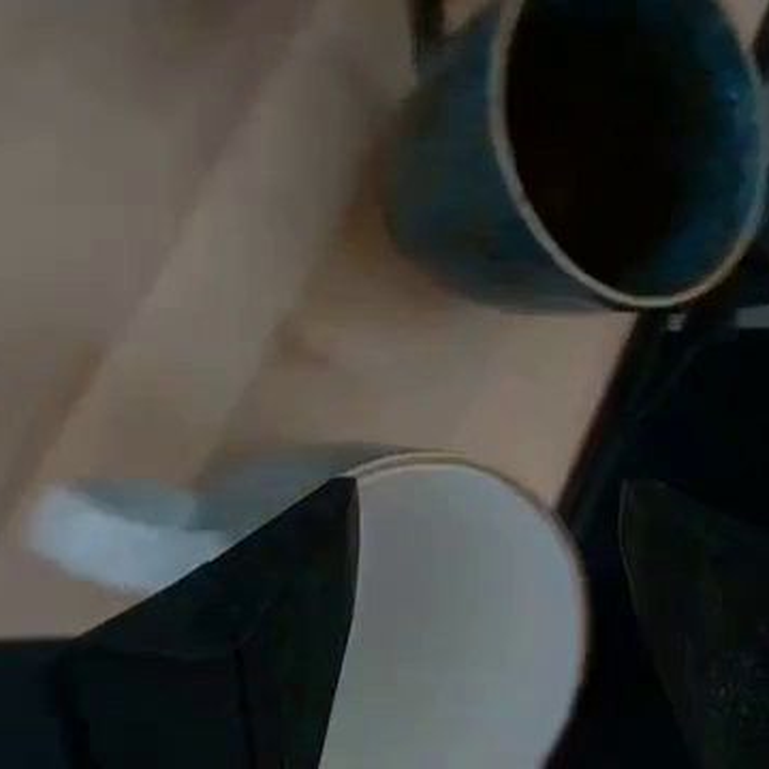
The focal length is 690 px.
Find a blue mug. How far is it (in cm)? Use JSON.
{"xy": [575, 191], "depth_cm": 25.5}
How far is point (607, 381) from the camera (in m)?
0.34
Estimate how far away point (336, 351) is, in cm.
27.3
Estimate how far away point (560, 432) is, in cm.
32.7
